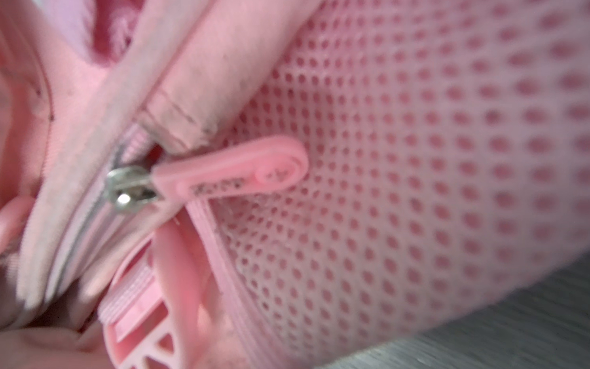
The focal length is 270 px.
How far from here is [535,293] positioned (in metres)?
0.086

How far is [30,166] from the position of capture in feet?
0.257

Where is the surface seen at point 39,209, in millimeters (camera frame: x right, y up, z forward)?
(-74, -7, 70)

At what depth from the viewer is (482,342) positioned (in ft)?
0.304

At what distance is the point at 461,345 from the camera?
3.73 inches

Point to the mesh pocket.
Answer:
(439, 147)

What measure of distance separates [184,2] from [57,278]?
0.311ft

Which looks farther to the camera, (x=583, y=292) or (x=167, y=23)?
(x=583, y=292)

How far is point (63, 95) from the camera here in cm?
7.4

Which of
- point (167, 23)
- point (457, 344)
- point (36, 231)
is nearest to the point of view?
point (167, 23)

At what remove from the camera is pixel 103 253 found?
0.084 metres

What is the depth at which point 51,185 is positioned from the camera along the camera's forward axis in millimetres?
66

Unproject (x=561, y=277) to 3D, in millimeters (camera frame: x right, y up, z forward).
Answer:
(76, -25, 83)

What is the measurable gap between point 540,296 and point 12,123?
167 mm

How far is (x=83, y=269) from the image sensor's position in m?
0.084

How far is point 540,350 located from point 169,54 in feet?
0.422

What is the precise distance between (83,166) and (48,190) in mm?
18

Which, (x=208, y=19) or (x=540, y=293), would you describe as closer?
(x=208, y=19)
